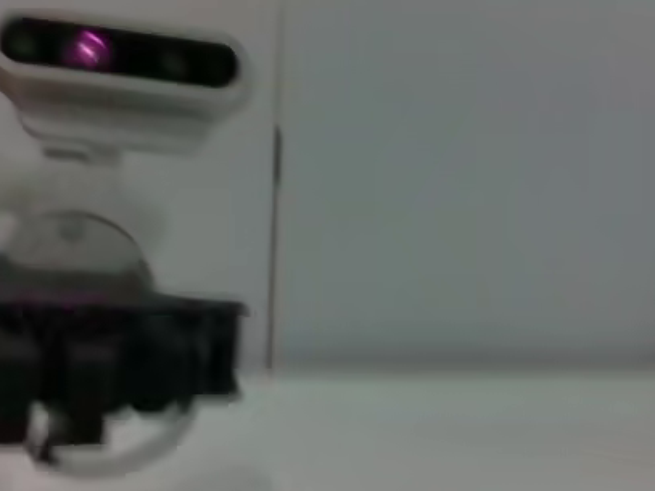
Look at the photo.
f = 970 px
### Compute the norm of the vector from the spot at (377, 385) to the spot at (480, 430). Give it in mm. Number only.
111

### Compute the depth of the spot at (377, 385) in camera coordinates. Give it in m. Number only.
0.853

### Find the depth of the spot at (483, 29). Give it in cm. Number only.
79.8

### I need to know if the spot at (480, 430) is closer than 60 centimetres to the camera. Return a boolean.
false

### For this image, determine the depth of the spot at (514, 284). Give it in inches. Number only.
34.5

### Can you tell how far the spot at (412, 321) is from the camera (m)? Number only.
0.878

